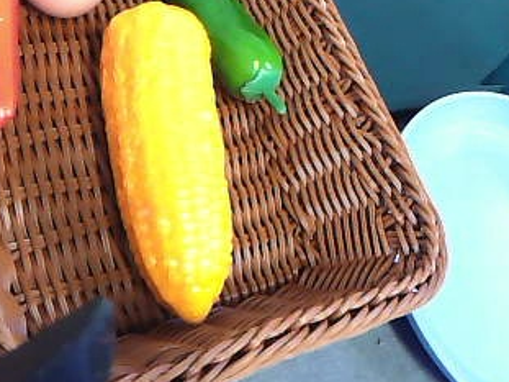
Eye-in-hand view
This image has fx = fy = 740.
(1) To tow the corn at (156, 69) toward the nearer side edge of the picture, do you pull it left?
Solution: yes
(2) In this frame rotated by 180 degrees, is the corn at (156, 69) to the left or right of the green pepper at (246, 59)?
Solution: right
